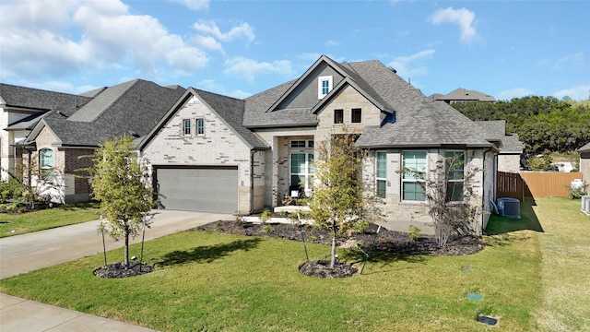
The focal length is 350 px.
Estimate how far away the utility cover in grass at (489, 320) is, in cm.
637.9
